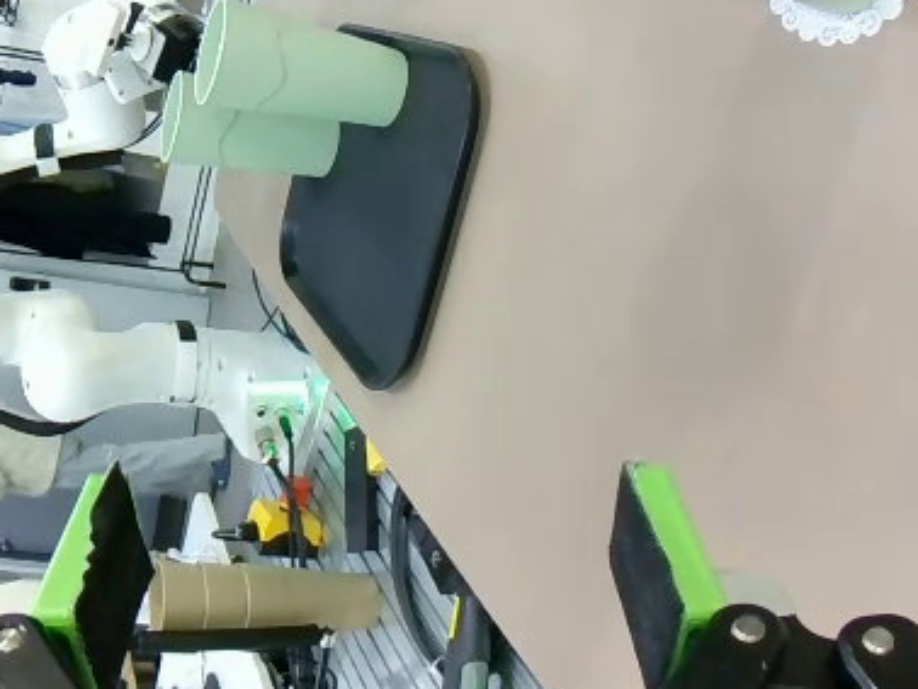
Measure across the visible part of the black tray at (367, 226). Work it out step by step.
Real span ~ 26.4 cm
Edge pixels: (337, 344), (418, 40)
Span in the image = sqrt((418 - 337)**2 + (344 - 40)**2) = 315 px
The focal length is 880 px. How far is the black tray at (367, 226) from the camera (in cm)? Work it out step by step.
Distance = focal length * real span / span in the image = 880 * 26.4 / 315 = 73.8 cm
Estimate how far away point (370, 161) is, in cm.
74.6
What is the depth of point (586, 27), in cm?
49.0
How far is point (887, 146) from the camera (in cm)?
29.4
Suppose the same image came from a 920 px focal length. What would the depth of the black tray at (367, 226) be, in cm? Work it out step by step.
Distance = focal length * real span / span in the image = 920 * 26.4 / 315 = 77.1 cm
